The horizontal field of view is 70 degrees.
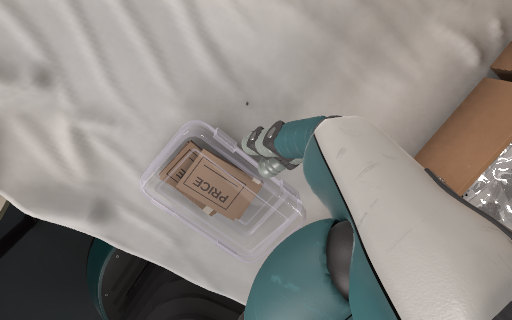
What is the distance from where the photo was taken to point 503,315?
2.50 inches

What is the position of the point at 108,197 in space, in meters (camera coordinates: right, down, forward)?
(-0.109, 0.028, 0.271)

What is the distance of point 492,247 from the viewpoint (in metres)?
0.07

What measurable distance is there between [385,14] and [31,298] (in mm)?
1309

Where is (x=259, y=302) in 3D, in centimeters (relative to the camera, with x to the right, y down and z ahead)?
(0.1, 4.2, 10.8)

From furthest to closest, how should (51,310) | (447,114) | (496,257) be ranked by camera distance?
(51,310), (447,114), (496,257)

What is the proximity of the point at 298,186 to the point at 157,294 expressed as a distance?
511 mm

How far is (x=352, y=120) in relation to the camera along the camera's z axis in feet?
0.44

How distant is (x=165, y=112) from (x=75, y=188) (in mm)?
87

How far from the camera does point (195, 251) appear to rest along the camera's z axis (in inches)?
11.79

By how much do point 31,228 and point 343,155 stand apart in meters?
1.15

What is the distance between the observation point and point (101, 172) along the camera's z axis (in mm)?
265

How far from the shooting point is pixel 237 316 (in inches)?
26.49

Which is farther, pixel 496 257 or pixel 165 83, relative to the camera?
pixel 165 83

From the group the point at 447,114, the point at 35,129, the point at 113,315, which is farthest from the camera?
the point at 113,315

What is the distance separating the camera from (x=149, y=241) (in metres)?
0.29

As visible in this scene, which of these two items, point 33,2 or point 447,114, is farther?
point 447,114

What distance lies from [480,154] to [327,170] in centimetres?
17.9

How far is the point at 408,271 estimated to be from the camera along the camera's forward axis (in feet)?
0.25

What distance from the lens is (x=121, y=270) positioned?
87.6 cm

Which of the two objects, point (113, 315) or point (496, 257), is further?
point (113, 315)

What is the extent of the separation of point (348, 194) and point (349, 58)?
0.599 ft

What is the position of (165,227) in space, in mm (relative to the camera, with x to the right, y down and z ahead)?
(-71, 53, 287)
